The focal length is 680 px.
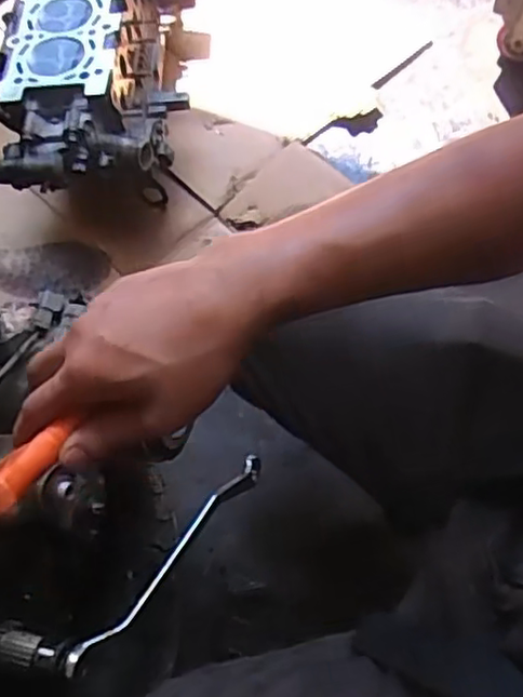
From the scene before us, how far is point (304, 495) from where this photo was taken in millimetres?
794

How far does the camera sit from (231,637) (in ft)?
2.429

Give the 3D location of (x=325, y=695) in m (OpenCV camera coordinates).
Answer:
(0.045, 0.241, 0.456)

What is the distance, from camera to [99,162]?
33.83 inches

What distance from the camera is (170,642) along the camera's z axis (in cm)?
67.3

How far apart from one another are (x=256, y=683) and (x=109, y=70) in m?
0.734

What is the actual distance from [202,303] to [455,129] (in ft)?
2.761

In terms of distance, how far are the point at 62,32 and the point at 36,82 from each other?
4.03 inches

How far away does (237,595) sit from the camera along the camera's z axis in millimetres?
761

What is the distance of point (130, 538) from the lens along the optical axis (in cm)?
65.4

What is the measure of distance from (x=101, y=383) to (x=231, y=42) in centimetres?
103.1

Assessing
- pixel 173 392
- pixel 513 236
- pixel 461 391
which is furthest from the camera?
pixel 461 391

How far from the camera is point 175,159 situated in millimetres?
976

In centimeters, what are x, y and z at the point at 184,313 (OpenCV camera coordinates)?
(-3.8, -1.7, 34.9)

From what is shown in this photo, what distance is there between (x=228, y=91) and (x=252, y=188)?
30.0 cm

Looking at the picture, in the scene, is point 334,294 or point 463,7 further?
point 463,7

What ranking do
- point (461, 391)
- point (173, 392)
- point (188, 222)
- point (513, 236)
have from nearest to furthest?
point (173, 392)
point (513, 236)
point (461, 391)
point (188, 222)

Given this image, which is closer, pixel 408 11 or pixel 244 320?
pixel 244 320

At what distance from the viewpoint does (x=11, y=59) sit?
2.974 ft

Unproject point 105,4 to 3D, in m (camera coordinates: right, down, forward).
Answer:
(-0.205, -0.457, 0.953)

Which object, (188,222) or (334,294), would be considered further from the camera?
(188,222)

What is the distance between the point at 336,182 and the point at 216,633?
2.091 ft

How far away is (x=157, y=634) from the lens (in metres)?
0.664
